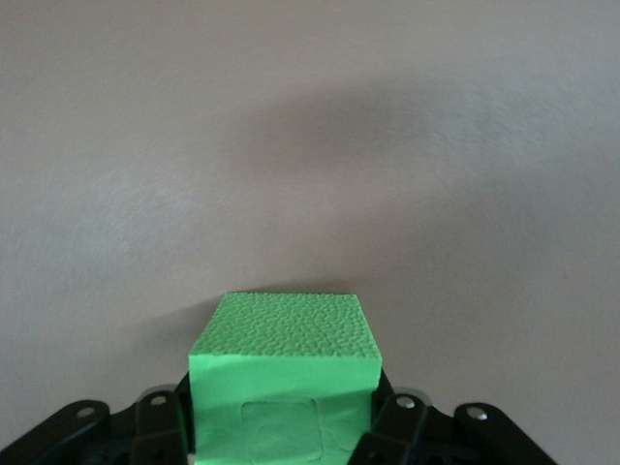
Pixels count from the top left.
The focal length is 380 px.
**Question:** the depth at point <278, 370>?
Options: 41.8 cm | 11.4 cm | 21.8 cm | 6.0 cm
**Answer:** 11.4 cm

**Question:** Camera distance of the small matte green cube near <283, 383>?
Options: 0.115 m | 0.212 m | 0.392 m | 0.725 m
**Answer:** 0.115 m

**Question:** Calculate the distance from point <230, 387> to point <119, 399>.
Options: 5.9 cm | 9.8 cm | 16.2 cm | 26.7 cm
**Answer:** 9.8 cm

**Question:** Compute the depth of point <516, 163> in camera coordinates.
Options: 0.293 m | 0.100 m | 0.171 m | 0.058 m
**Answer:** 0.171 m

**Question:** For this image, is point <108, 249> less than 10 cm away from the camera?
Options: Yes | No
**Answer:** No

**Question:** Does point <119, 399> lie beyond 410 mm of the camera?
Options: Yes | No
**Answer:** No

